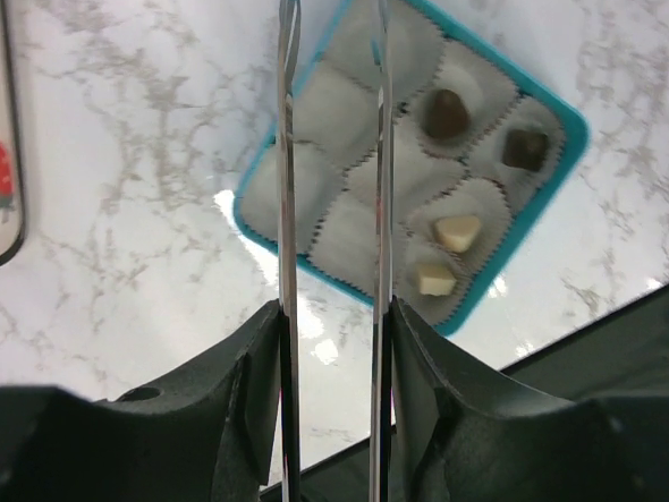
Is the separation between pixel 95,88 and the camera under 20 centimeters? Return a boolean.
false
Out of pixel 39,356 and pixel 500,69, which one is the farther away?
pixel 39,356
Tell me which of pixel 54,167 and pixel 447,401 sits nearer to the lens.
pixel 447,401
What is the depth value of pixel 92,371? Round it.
37 centimeters
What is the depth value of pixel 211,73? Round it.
32 centimeters
